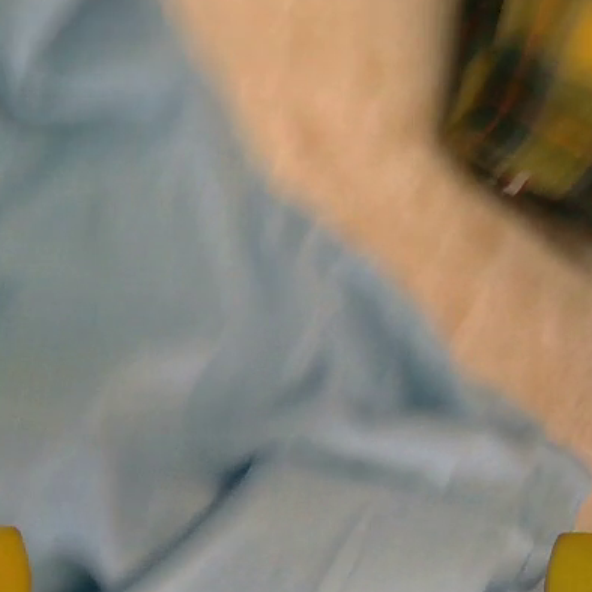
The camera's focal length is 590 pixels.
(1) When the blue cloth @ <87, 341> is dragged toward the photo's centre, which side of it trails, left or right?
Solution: Left
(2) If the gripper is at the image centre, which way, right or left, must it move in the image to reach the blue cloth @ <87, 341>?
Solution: Left
